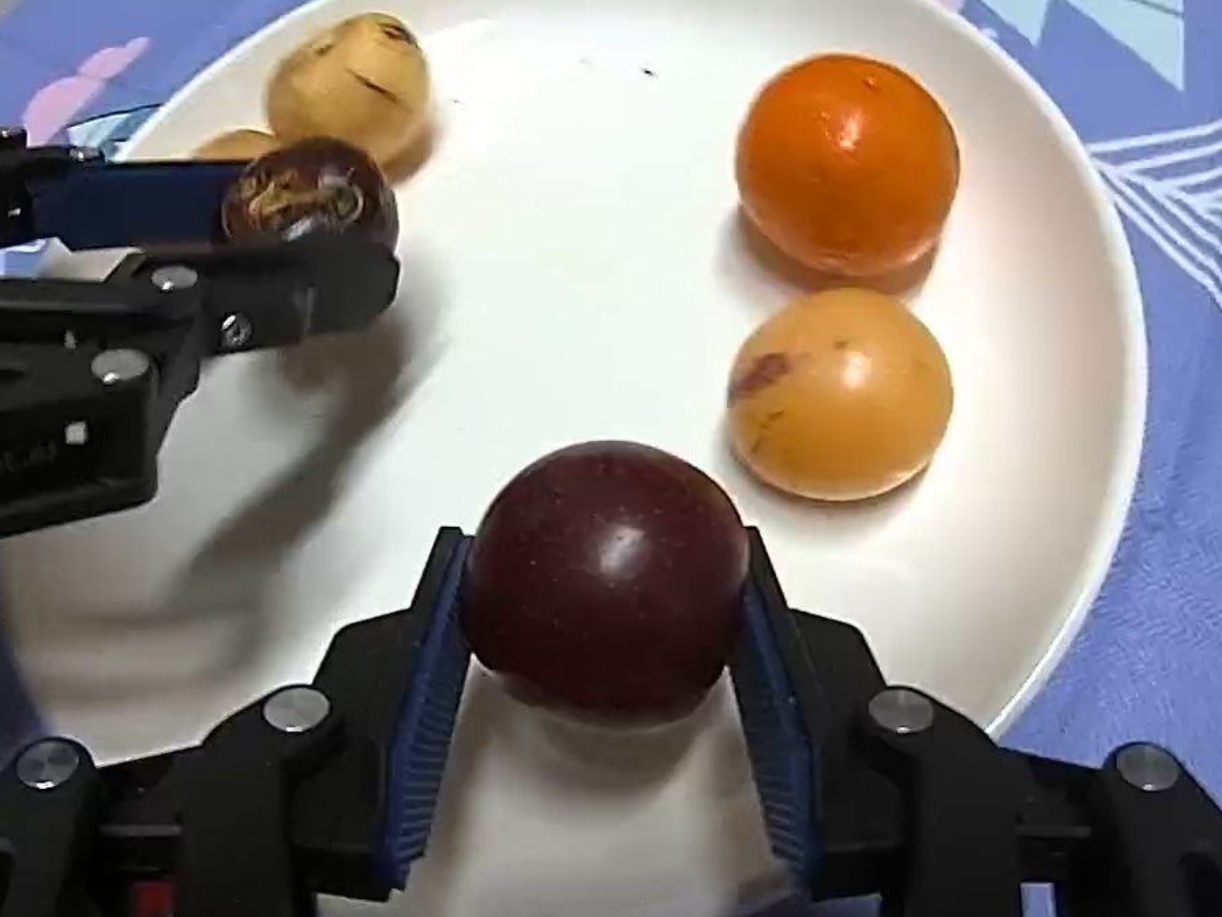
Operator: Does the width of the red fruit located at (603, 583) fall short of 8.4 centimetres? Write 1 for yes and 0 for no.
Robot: 1
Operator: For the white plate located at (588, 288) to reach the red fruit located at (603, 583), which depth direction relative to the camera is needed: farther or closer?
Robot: closer
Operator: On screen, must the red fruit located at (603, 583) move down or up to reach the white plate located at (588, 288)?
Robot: up
